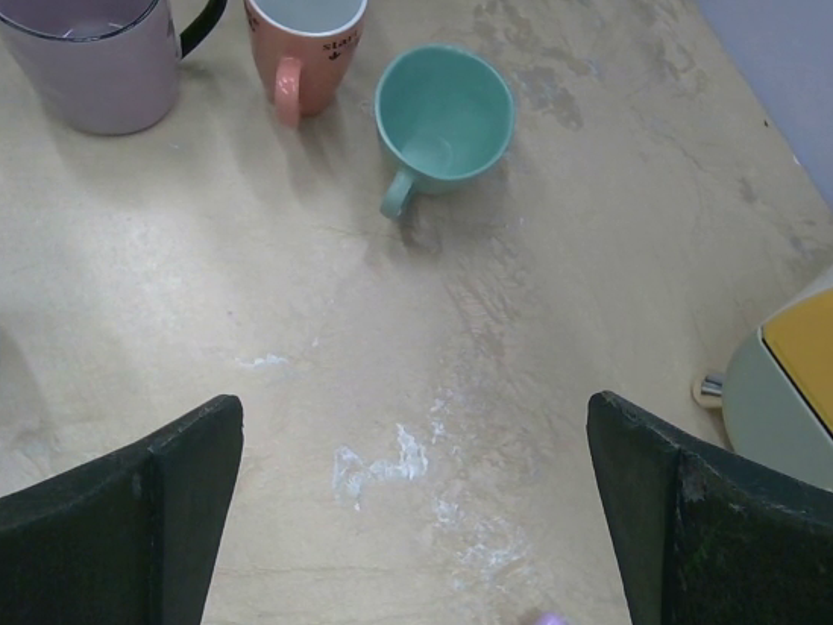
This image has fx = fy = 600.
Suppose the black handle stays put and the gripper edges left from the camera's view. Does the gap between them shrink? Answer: yes
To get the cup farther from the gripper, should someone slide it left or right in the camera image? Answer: left
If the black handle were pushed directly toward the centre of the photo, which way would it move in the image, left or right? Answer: right
